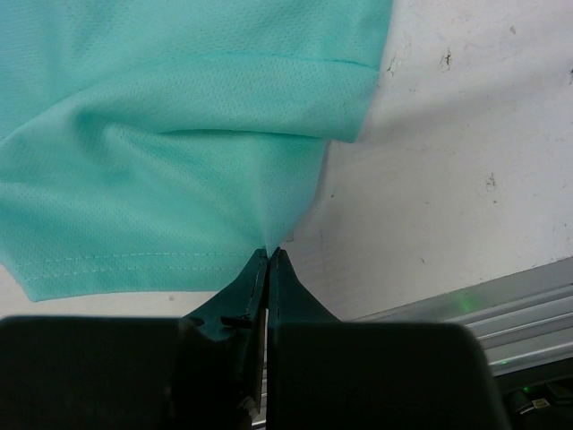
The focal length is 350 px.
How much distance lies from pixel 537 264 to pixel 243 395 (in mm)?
166

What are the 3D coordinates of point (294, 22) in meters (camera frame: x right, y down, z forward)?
(0.003, -0.073, 0.129)

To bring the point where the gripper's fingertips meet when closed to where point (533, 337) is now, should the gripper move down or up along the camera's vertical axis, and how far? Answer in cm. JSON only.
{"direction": "down", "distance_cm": 4.7}

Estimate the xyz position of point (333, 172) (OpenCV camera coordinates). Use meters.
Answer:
(0.020, -0.021, 0.151)

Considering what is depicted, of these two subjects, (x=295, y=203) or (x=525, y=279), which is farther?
(x=525, y=279)

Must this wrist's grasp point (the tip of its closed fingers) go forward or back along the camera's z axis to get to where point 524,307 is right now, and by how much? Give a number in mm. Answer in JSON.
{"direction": "forward", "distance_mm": 29}

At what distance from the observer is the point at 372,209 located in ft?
0.515

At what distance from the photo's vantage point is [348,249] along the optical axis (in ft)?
0.536

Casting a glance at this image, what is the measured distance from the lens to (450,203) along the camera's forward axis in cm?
15.6

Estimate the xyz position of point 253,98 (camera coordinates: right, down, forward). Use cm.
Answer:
(-1.2, -4.6, 13.2)

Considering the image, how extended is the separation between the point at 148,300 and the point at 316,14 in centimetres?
14.6

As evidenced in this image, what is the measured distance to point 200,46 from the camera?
13.1 centimetres

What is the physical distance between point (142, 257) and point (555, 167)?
0.186 metres

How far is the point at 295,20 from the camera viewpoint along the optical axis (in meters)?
0.129

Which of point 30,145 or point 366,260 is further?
point 366,260

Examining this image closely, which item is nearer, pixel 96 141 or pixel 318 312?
pixel 318 312

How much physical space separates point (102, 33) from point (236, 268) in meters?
0.107

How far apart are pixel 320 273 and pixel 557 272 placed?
4.55 inches

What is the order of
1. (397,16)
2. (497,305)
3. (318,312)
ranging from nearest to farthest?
(318,312), (397,16), (497,305)

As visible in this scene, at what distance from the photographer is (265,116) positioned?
0.134 meters

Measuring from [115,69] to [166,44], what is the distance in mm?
22

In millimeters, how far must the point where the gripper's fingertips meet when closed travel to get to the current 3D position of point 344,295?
46

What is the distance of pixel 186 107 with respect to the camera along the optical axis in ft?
0.429

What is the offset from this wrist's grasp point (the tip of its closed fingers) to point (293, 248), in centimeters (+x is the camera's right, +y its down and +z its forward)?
(0.9, -0.3, 1.4)

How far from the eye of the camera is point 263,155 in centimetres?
14.0

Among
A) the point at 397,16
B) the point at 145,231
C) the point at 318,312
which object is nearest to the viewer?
the point at 318,312

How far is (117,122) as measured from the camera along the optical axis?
0.442ft
